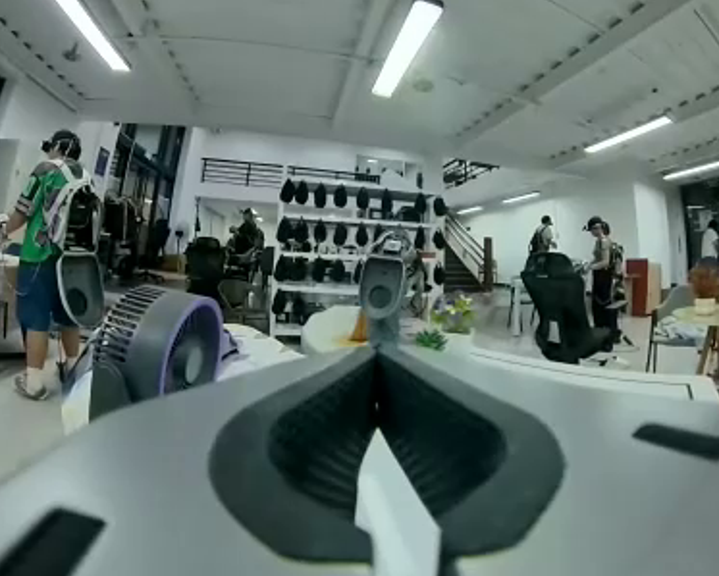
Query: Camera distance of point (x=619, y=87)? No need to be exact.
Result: about 75 in
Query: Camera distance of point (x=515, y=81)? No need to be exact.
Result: about 86 in
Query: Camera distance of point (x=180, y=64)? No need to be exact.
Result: about 82 in
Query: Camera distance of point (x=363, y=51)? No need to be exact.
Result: about 70 in
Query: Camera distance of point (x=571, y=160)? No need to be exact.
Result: about 142 in
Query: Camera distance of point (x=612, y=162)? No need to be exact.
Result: about 142 in
